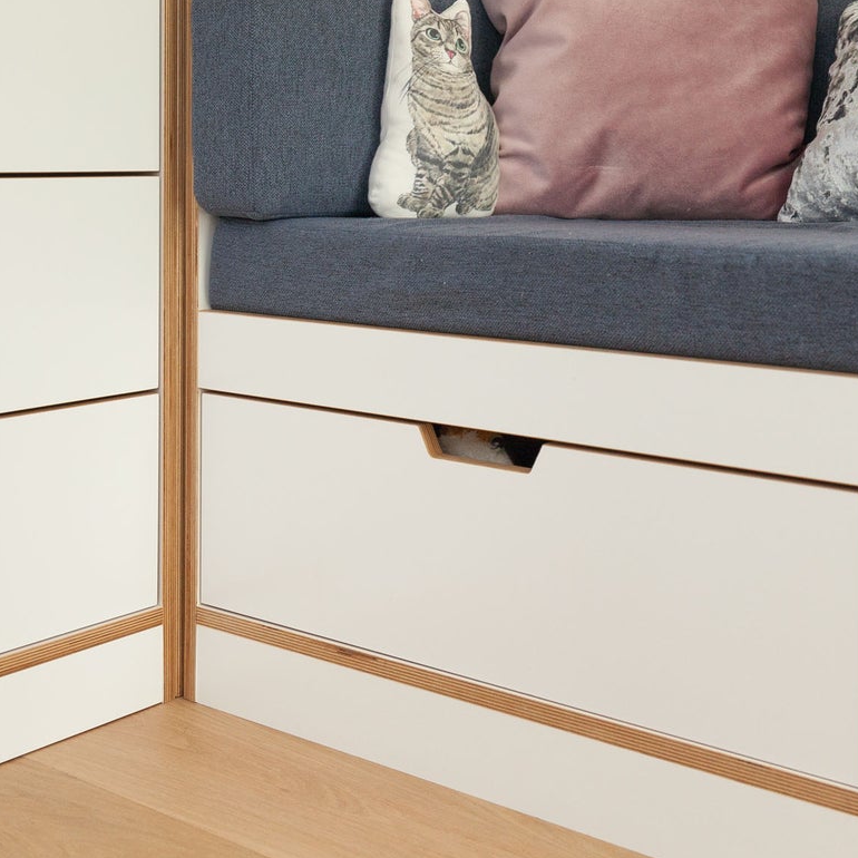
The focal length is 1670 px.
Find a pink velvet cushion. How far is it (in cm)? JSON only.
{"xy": [647, 72], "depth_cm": 178.5}
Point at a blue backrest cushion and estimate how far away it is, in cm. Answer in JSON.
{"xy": [295, 79], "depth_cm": 166.1}
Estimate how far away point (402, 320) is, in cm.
156.9
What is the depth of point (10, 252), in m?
1.602
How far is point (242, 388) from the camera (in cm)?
170.8
